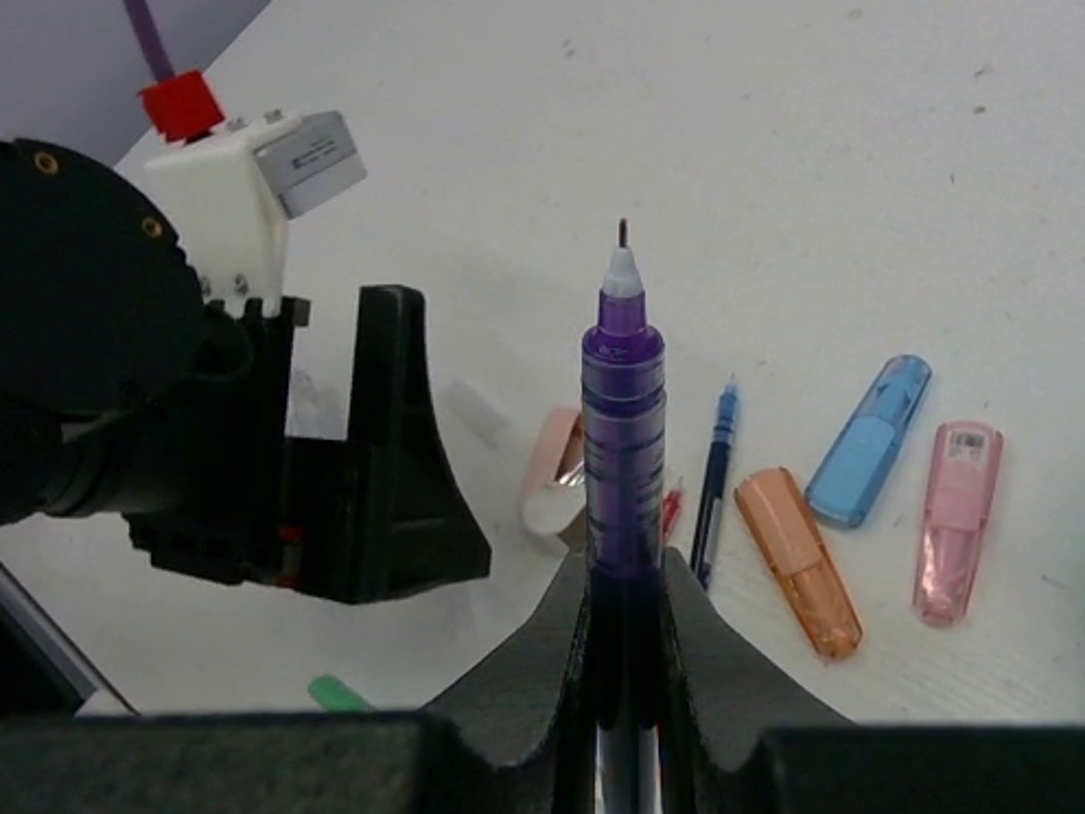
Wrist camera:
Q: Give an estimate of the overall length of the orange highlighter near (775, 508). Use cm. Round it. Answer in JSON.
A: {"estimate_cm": 9}
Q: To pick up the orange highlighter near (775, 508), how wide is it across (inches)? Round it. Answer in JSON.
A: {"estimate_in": 1}
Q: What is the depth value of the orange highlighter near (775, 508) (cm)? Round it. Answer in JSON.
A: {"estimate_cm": 37}
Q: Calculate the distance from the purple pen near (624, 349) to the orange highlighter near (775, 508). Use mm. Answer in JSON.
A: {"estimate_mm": 278}
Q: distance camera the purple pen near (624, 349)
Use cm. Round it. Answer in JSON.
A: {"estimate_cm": 10}
